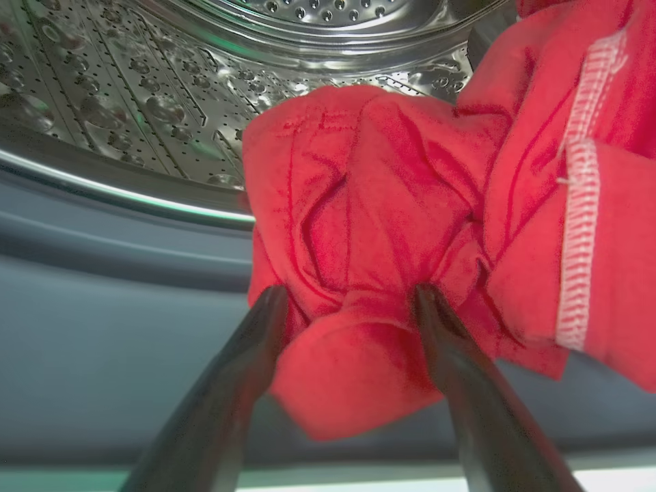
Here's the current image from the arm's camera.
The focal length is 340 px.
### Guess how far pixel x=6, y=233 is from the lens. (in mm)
129 mm

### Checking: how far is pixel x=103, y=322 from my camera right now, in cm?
12.3 cm

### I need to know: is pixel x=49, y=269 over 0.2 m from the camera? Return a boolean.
false

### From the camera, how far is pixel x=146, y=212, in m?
0.158 m

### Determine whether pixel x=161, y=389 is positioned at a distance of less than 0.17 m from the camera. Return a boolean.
true

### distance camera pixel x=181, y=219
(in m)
0.162 m

